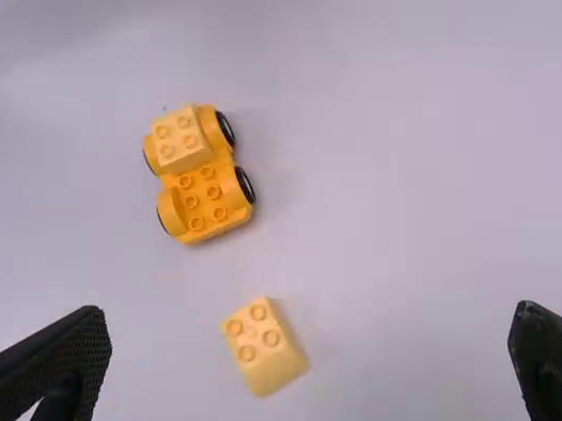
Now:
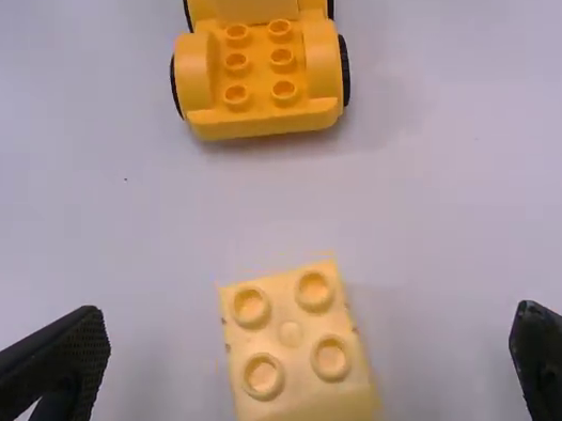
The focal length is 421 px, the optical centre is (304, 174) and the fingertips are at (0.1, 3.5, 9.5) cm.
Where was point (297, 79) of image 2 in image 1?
[223, 203]
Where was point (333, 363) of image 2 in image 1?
[272, 339]
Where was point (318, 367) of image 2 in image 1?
[266, 342]
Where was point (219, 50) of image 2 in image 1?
[179, 196]
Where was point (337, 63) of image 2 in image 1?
[240, 192]
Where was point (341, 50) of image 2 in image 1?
[239, 179]
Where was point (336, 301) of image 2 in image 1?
[267, 314]
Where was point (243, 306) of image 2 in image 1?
[231, 327]
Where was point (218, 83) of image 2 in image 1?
[185, 218]
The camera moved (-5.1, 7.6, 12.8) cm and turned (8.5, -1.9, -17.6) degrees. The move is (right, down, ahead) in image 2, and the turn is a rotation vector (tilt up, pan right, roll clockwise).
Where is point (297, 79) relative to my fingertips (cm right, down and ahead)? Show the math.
In image 1: (223, 203)
Lens distortion: small
Without the rotation = (223, 203) rotated by (-8.5, 1.9, 17.6) degrees = (221, 241)
Parallax in y = 241 - 79 = 162 px
Pixels from centre = 241 - 174 = 67 px
Depth = (focal length * move down - pixels from centre * move ahead) / parallax = (421 * 7.6 - 67 * 12.8) / 162 = (3199.6 - 857.6) / 162 = 2342 / 162 = 14.5 cm
Right of the camera = (x - centre x) * depth / focal length = (297 - 304) * 14.5 / 421 = -0.2 cm
Down from the camera = (y - centre y) * depth / focal length = (79 - 174) * 14.5 / 421 = -3.3 cm
Offset = (right, down, depth) - fingertips = (-0.2, -3.3, 14.5) - (0.1, 3.5, 9.5) = (-0.3, -6.8, 5.0) cm
Between the fingers? no
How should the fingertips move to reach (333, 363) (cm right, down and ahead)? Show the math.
In image 1: (272, 339)
Lens distortion: small
Without the rotation = (272, 339) rotated by (-8.5, 1.9, 17.6) degrees = (223, 397)
Parallax in x = 223 - 333 = -110 px
Pixels from centre = 223 - 304 = -81 px
Depth = (focal length * move right - pixels from centre * move ahead) / parallax = (421 * (-5.1) - (-81) * 12.8) / (-110) = (-2147.1 - (-1036.8)) / (-110) = -1110.3 / (-110) = 10.1 cm
Right of the camera = (x - centre x) * depth / focal length = (333 - 304) * 10.1 / 421 = 0.7 cm
Down from the camera = (y - centre y) * depth / focal length = (363 - 174) * 10.1 / 421 = 4.5 cm
Offset = (right, down, depth) - fingertips = (0.7, 4.5, 10.1) - (0.1, 3.5, 9.5) = (0.6, 1.0, 0.6) cm
Between the fingers? maybe
